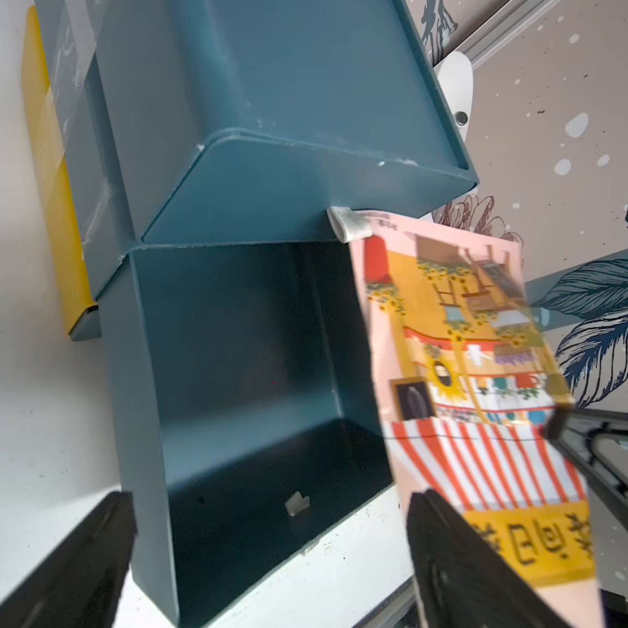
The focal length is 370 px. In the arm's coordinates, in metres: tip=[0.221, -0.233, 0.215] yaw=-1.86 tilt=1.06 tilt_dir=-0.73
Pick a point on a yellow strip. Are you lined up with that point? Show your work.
Yellow strip: at (543, 538)
Where the gripper would land, going straight down: (156, 495)
Error right in the image ≈ 0.113 m
Error up in the image ≈ -0.013 m
Image right, in the arm's axes = (cos(yaw), sin(yaw)) = (cos(-1.86), sin(-1.86)) = (-0.285, -0.958)
Image up, in the arm's axes = (-sin(yaw), cos(yaw)) = (0.958, -0.285)
Move = error right × image right + error up × image up = 0.113 × (-0.285, -0.958) + (-0.013) × (0.958, -0.285) = (-0.045, -0.105) m
Target = tip + move = (0.221, -0.233) + (-0.045, -0.105) = (0.176, -0.338) m
Length of the move = √((-0.045)² + (-0.105)²) = 0.114 m
Lined up (within 0.02 m)? 0.114 ≥ 0.02, so no
